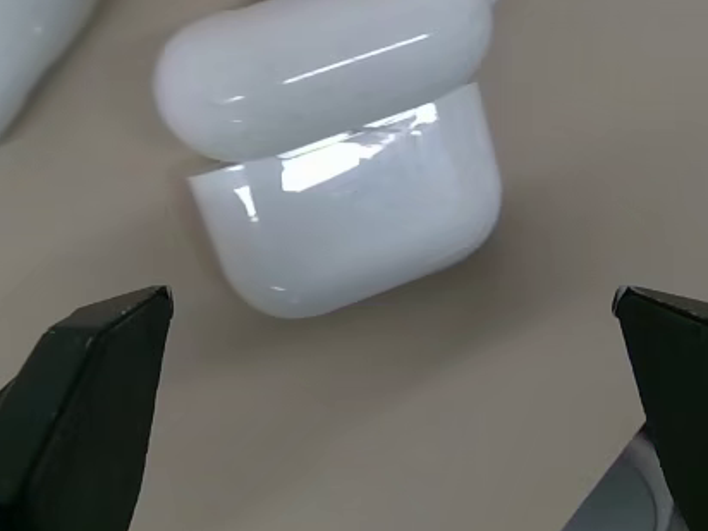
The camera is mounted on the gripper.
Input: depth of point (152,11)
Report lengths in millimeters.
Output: 107 millimeters
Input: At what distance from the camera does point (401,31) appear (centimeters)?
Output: 9 centimeters
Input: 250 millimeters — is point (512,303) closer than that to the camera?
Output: yes
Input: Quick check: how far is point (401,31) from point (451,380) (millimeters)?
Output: 66 millimeters
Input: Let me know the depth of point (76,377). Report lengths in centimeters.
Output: 7 centimeters
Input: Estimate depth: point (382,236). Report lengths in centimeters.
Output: 11 centimeters
